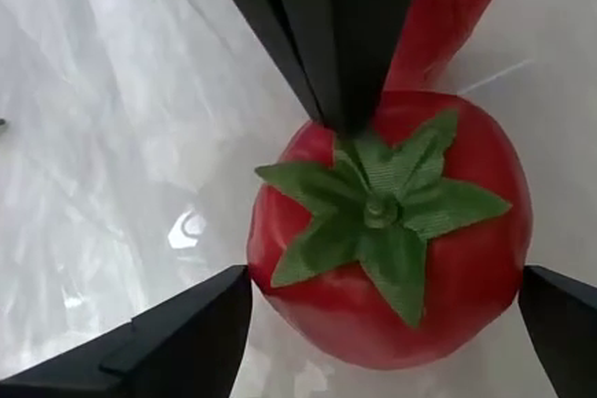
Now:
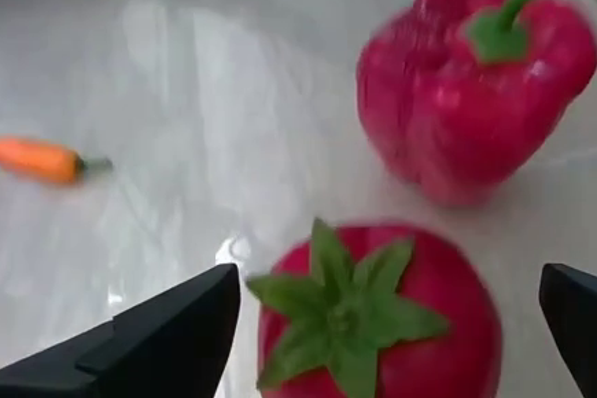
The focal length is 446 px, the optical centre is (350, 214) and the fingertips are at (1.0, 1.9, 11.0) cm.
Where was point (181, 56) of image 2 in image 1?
out of view
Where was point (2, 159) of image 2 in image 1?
out of view
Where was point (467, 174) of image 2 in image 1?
[412, 49]
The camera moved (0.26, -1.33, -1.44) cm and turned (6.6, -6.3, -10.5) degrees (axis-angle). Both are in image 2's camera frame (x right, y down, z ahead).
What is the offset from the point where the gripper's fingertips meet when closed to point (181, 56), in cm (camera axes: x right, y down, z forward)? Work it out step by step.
Match in image 1: out of view, so can't triangulate
Estimated depth ≈ 23.3 cm
Right of the camera = (x - centre x) * depth / focal length = (181 - 350) * 23.3 / 446 = -8.8 cm
Down from the camera = (y - centre y) * depth / focal length = (56 - 214) * 23.3 / 446 = -8.3 cm
From the fingertips = (right, down, depth) - fingertips = (-8.8, -8.3, 23.3) - (1.0, 1.9, 11.0) = (-9.8, -10.2, 12.3) cm
Between the fingers? no
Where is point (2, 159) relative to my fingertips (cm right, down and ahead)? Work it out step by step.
Match in image 1: out of view, so can't triangulate
Estimated depth ≈ 19.4 cm
Right of the camera ≈ -15.4 cm
Down from the camera ≈ -2.4 cm
From the fingertips = (right, down, depth) - fingertips = (-15.4, -2.4, 19.4) - (1.0, 1.9, 11.0) = (-16.4, -4.3, 8.4) cm
Between the fingers? no
